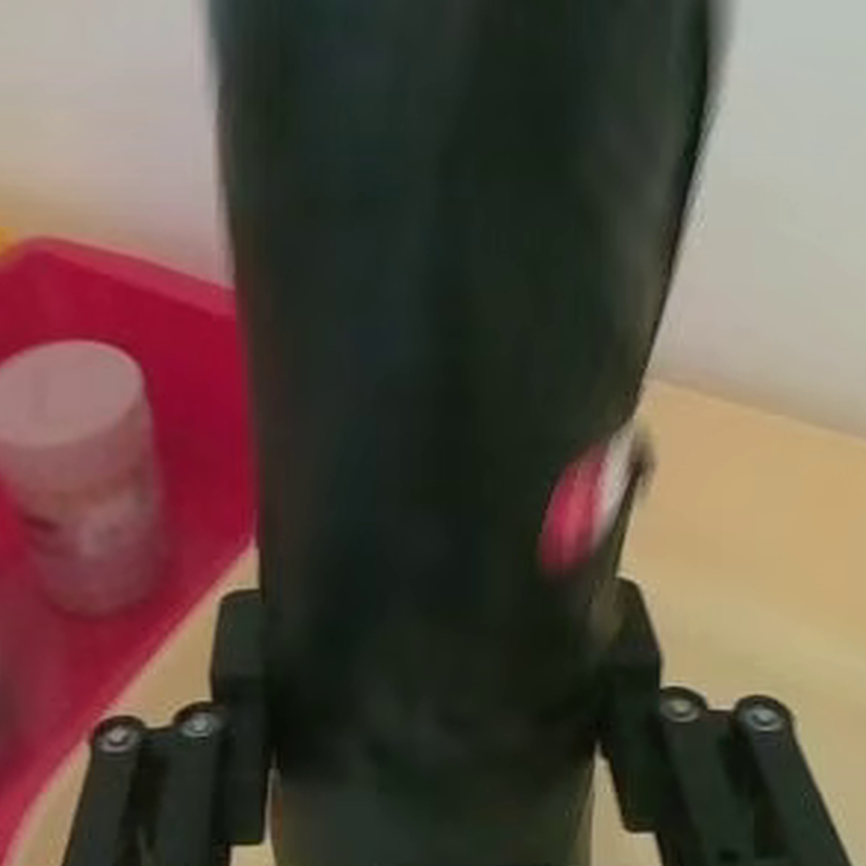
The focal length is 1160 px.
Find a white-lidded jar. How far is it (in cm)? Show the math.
Pixel: (66, 413)
Endpoints: (45, 347), (126, 609)
Span in pixels = √((126 - 45)² + (609 - 347)²) = 274 px
Actual span ≈ 8.9 cm
Distance = focal length · actual span / span in pixels = 1160 · 8.9 / 274 = 37.7 cm
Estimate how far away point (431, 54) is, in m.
0.099
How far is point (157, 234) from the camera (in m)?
0.512
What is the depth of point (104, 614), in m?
0.380
